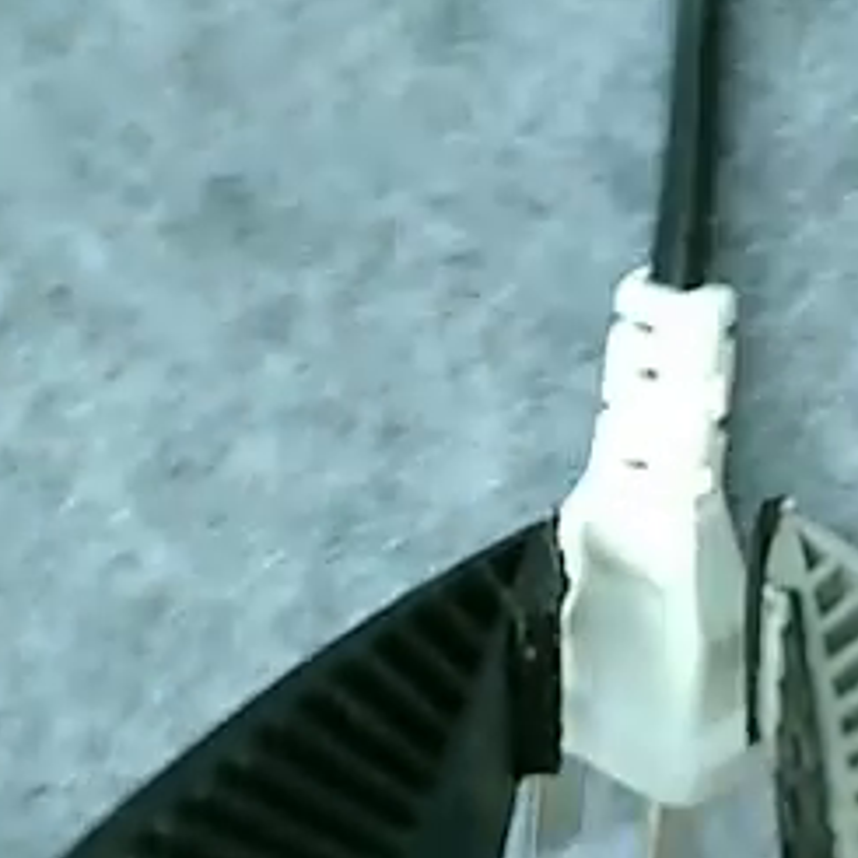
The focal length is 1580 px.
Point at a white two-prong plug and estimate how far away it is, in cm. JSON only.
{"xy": [660, 593], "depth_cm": 12.4}
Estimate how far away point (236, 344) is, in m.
0.13
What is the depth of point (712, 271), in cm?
12.2
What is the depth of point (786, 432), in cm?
12.8
